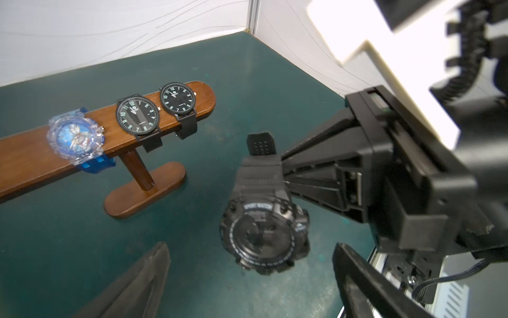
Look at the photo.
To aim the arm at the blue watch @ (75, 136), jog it 15.7cm to the left and 2.9cm up.
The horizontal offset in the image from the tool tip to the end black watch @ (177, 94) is 8.7cm to the left.
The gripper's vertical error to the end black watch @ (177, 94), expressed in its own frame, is 5.1cm up.
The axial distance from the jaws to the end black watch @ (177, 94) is 15.7cm.
